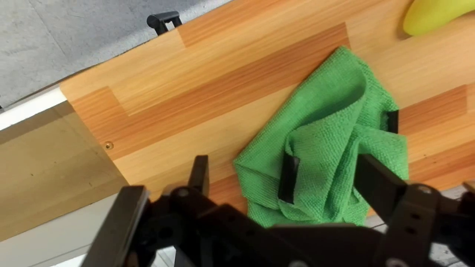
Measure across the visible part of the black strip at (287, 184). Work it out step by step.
Actual span ≈ 4.1 cm
Endpoints: (285, 201), (291, 156)
Apparent span = sqrt((291 - 285)^2 + (201 - 156)^2) = 45 px
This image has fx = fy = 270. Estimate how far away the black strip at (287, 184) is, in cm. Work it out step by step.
Depth = focal length * actual span / apparent span = 270 * 4.1 / 45 = 24.6 cm
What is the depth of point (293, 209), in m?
0.25
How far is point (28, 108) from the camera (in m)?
0.24
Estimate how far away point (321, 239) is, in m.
0.09
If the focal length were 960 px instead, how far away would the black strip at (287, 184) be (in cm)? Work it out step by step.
Depth = focal length * actual span / apparent span = 960 * 4.1 / 45 = 87.5 cm
